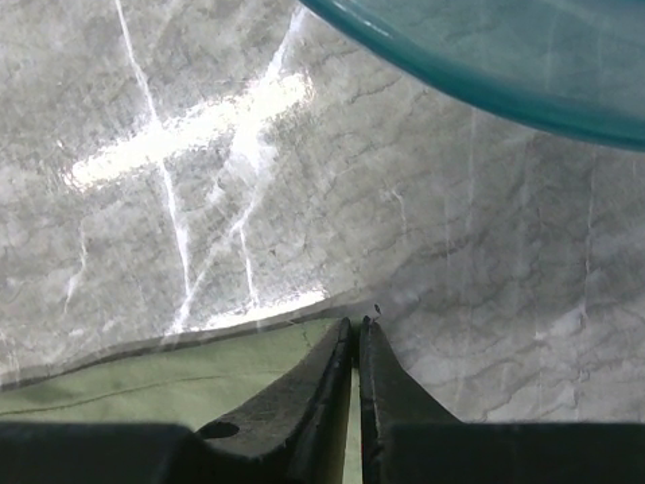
How far away does the surface at (65, 11) sit from the point where this was shot in cm? 14.9
How far away does the surface at (458, 259) sit from the point where this was shot in cm? 15.0
How far away does the surface at (327, 103) sit from the point where this was shot in cm? 14.3
How far away does the surface at (306, 115) sit from the point where this was shot in cm? 14.5
How far away does the surface at (0, 405) sit from the point where this was shot in cm? 19.7
